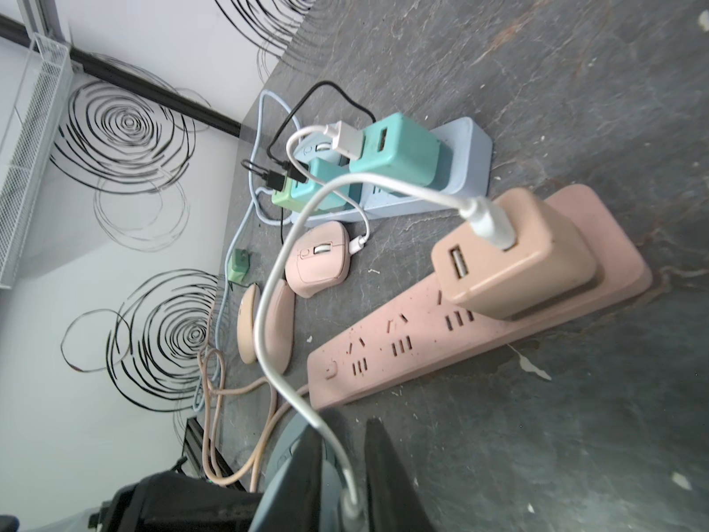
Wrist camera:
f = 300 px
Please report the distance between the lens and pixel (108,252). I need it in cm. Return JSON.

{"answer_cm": 64.8}

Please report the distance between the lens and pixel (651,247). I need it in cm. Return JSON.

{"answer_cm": 12.5}

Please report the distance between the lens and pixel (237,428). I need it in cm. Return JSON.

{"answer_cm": 44.7}

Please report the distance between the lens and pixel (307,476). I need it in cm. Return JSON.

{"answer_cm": 6.9}

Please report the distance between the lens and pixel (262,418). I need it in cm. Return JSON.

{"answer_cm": 38.3}

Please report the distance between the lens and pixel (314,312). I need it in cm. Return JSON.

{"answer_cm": 32.5}

